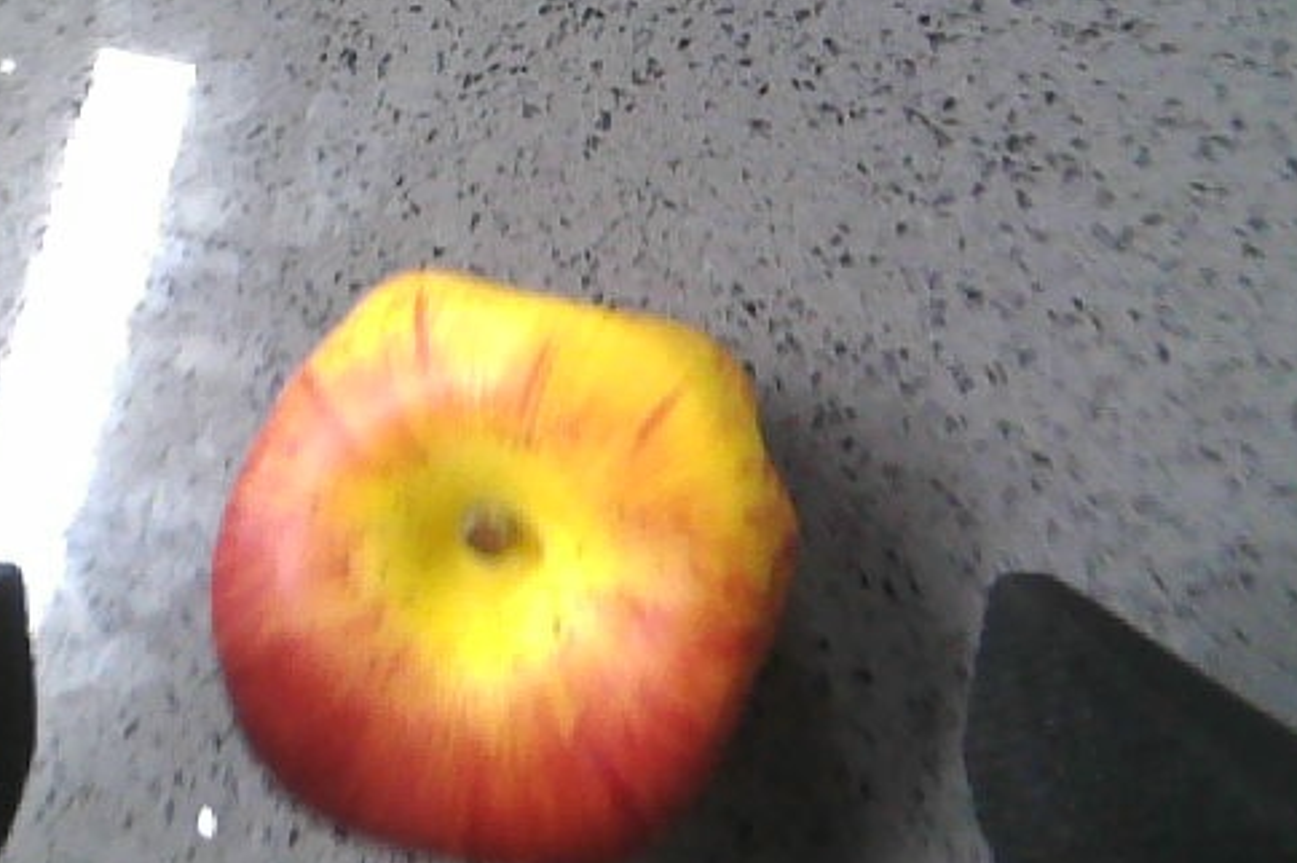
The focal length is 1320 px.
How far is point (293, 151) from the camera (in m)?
0.229
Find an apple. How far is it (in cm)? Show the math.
Position in the image: (507, 550)
Endpoints: (431, 850), (568, 301)
Size in pixels = √((568 − 431)² + (850 − 301)²) = 566 px
Physical size ≈ 6.3 cm
Depth = focal length × physical size ÷ size in pixels = 1320 × 6.3 ÷ 566 = 14.7 cm
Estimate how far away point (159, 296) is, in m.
0.226
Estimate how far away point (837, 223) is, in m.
0.217
